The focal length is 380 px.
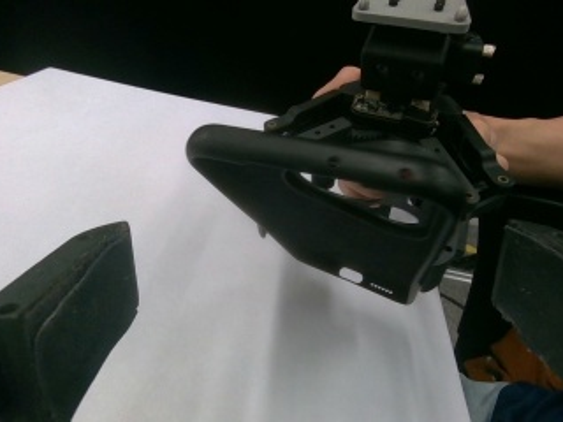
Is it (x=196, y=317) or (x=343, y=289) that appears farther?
(x=343, y=289)

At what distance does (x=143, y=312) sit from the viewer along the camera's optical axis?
0.759 ft

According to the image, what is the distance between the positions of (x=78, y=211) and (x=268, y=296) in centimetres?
16.4

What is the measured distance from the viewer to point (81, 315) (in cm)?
7.0

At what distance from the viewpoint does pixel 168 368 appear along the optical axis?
0.204m

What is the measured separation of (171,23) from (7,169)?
0.819 metres

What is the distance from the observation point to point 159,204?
1.053 feet

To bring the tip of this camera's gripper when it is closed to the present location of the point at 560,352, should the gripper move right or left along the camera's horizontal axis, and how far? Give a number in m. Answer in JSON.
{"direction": "right", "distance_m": 0.042}

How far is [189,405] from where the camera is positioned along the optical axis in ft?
0.624

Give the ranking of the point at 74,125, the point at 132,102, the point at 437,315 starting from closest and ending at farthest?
1. the point at 437,315
2. the point at 74,125
3. the point at 132,102

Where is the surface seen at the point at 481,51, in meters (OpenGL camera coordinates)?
(0.098, 0.078, -0.188)

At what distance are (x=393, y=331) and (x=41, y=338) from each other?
234 millimetres

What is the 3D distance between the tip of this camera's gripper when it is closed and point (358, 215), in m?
0.029

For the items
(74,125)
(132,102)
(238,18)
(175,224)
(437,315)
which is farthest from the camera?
(238,18)

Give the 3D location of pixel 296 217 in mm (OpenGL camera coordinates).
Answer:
(6, -2, -146)

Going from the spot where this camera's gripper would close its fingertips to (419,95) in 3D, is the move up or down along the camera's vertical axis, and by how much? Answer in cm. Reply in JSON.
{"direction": "up", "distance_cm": 7.0}

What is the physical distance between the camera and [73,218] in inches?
11.27

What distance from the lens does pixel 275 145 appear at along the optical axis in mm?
108

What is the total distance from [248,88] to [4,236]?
82.5cm

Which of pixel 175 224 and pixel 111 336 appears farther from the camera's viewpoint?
pixel 175 224

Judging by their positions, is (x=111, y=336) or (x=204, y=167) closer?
(x=111, y=336)

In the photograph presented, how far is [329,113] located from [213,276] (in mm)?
134

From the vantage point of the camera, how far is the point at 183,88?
1074 millimetres

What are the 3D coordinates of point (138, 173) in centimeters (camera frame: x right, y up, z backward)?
(-13.4, 3.5, -35.5)

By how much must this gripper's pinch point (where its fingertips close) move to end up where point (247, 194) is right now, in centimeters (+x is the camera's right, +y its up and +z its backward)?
(-2.0, 1.3, -2.3)

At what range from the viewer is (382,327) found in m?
0.256

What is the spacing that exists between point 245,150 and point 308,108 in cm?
12.5
